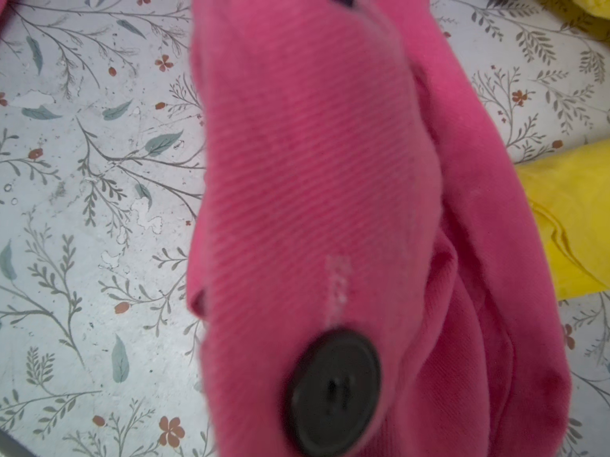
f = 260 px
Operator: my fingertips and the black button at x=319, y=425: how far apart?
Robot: The black button at x=319, y=425 is 3.5 centimetres away.
